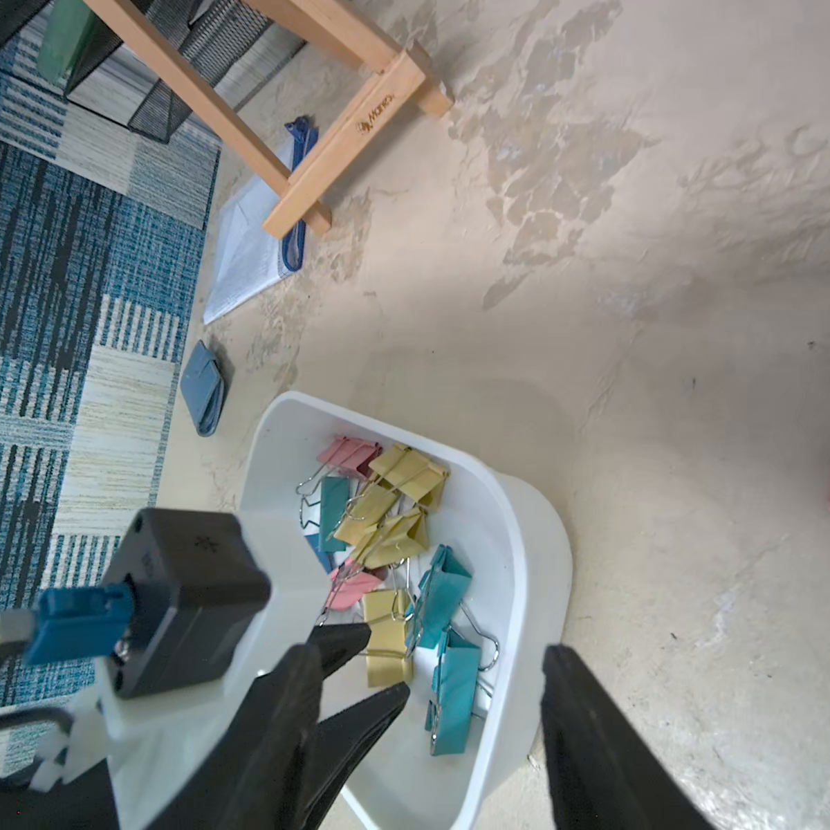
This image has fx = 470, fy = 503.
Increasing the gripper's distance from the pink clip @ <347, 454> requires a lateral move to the right.
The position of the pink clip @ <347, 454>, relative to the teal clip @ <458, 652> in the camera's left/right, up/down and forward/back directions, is 7.5cm left, 9.1cm up and 9.3cm forward.
